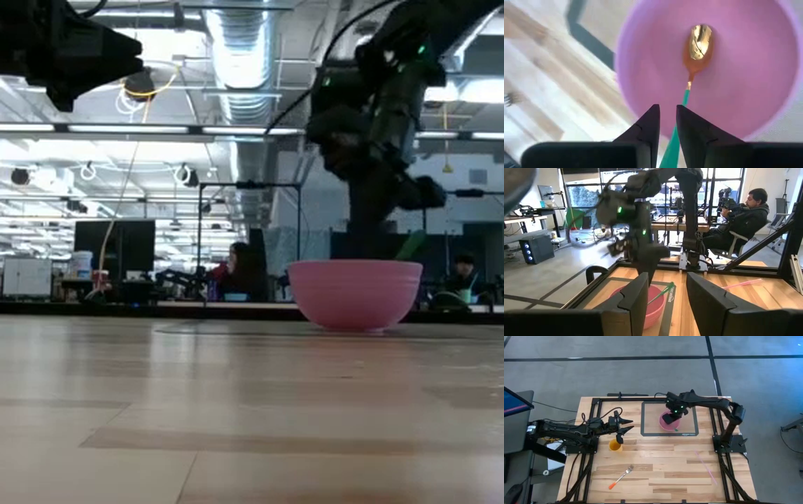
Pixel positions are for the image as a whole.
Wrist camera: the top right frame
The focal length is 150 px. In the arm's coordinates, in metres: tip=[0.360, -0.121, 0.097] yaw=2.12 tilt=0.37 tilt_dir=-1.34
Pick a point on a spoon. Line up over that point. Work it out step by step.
Spoon: pixel (699, 44)
Where the gripper would land: (688, 81)
Offset right in the picture ≈ 0.013 m
Offset up in the picture ≈ 0.047 m
Picture right, in the arm's axes = (cos(yaw), sin(yaw)) = (cos(2.12), sin(2.12)) = (-0.522, 0.853)
Picture up, in the arm's axes = (-sin(yaw), cos(yaw)) = (-0.853, -0.522)
Move = offset right * picture right + offset up * picture up = 0.013 * (-0.522, 0.853) + 0.047 * (-0.853, -0.522) = (-0.047, -0.013) m
Target = tip + move = (0.360, -0.121) + (-0.047, -0.013) = (0.313, -0.134) m
Length of the move = sqrt((-0.047)^2 + (-0.013)^2) = 0.049 m
Lined up to begin with (within 0.02 m)? 0.049 >= 0.02, so no
